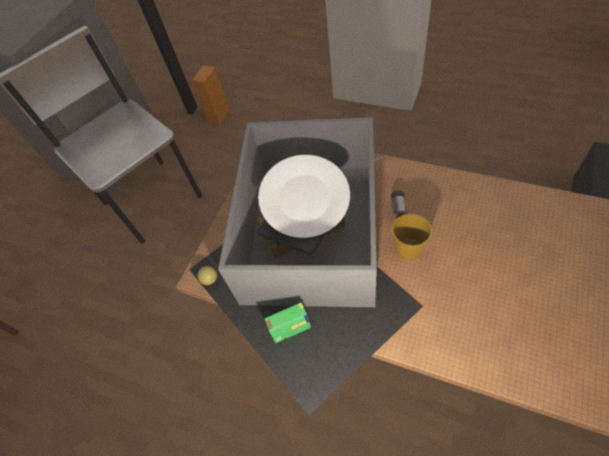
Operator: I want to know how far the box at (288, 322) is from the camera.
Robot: around 87.1 cm
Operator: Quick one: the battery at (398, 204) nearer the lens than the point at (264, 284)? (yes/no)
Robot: no
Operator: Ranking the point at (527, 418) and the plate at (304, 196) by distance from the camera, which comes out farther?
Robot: the point at (527, 418)
